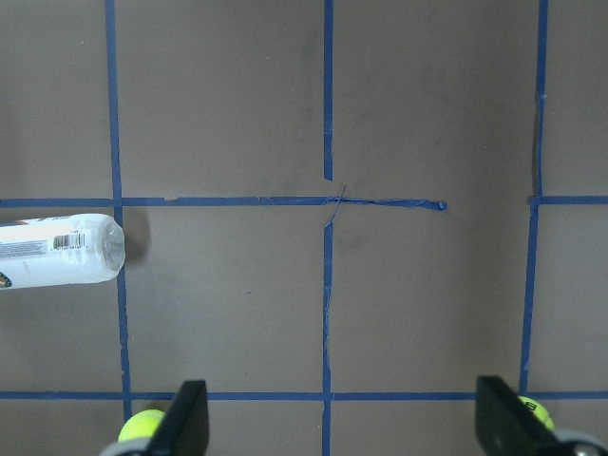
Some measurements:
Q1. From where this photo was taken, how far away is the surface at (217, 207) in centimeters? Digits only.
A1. 51.3

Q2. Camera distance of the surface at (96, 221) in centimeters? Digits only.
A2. 46.8

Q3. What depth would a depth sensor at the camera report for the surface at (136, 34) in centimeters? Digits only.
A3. 48.6

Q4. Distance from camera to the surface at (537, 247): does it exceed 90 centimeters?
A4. No.

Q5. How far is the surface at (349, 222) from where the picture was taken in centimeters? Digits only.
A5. 51.5

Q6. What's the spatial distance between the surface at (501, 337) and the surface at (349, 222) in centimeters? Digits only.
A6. 23.3

